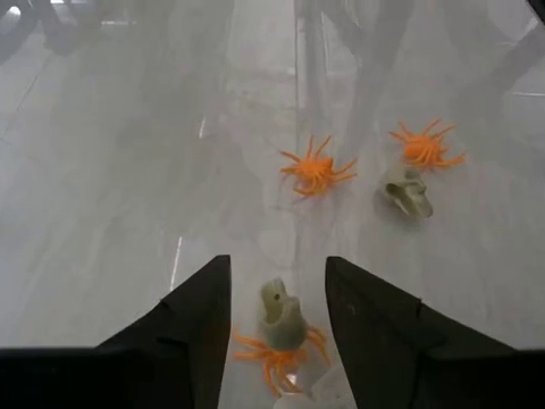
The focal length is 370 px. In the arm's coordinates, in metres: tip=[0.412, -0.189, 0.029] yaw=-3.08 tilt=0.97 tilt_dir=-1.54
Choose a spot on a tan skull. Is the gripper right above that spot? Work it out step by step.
Tan skull: at (279, 315)
Where the gripper would land: (272, 299)
Gap right in the picture ≈ 0.003 m
Gap up in the picture ≈ -0.005 m
Picture right, in the arm's axes = (cos(yaw), sin(yaw)) = (cos(-3.08), sin(-3.08)) = (-0.998, -0.062)
Picture up, in the arm's axes = (-sin(yaw), cos(yaw)) = (0.062, -0.998)
Move = gap right × picture right + gap up × picture up = 0.003 × (-0.998, -0.062) + (-0.005) × (0.062, -0.998) = (-0.003, 0.005) m
Goal = tip + move = (0.412, -0.189) + (-0.003, 0.005) = (0.409, -0.184) m
Length of the move = √((-0.003)² + 0.005²) = 0.006 m
Lined up (within 0.02 m)? 0.006 < 0.02, so yes
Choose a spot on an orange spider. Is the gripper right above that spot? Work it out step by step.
Orange spider: at (270, 358)
Where the gripper would land: (272, 299)
Gap right in the picture ≈ -0.001 m
Gap up in the picture ≈ -0.018 m
Picture right, in the arm's axes = (cos(yaw), sin(yaw)) = (cos(-3.08), sin(-3.08)) = (-0.998, -0.062)
Picture up, in the arm's axes = (-sin(yaw), cos(yaw)) = (0.062, -0.998)
Move = gap right × picture right + gap up × picture up = -0.001 × (-0.998, -0.062) + (-0.018) × (0.062, -0.998) = (0.000, 0.018) m
Goal = tip + move = (0.412, -0.189) + (0.000, 0.018) = (0.412, -0.171) m
Length of the move = √(0.000² + 0.018²) = 0.018 m
Lined up (within 0.02 m)? 0.018 < 0.02, so yes
